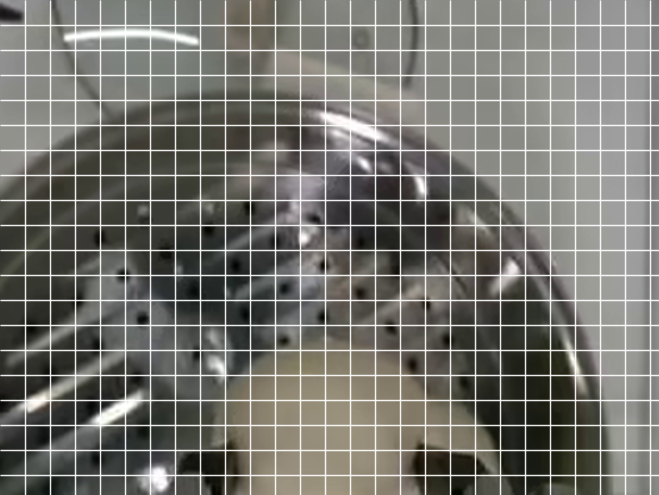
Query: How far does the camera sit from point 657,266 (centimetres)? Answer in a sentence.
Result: Point 657,266 is at a depth of 61.5 centimeters.
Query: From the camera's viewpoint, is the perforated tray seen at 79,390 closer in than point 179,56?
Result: Yes.
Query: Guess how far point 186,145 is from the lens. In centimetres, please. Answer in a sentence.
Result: Point 186,145 appears at a camera distance of 34.7 centimeters.
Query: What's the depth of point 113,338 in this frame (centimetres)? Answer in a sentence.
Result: In camera coordinates, point 113,338 has a depth of 35.4 centimeters.
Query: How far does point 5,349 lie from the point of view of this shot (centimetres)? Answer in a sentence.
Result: Measured from the camera, point 5,349 is 33.8 centimeters away.
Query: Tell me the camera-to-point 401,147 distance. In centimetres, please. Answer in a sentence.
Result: Seen from the camera, point 401,147 lies at a depth of 33.8 centimeters.
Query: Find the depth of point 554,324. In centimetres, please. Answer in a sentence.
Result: The range from the camera to point 554,324 is 33.1 centimeters.
